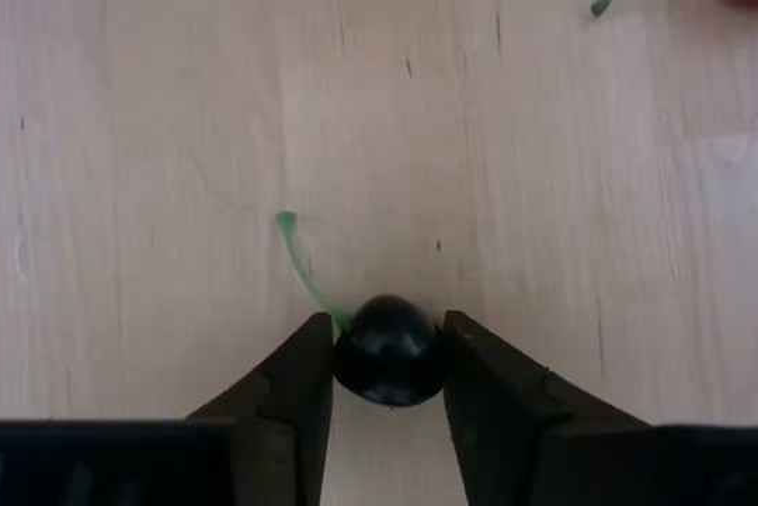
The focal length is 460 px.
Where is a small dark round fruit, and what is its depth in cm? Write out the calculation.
Position in the image: (393, 356)
Edges: (372, 400), (418, 308)
Size in pixels = √((418 − 372)² + (400 − 308)²) = 103 px
Actual size ≈ 2.3 cm
Distance = focal length × actual size ÷ size in pixels = 460 × 2.3 ÷ 103 = 10.3 cm
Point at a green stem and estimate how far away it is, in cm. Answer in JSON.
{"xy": [284, 218], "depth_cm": 12.0}
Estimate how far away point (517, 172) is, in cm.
11.7
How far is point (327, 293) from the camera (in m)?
0.118
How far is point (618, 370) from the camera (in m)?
0.112
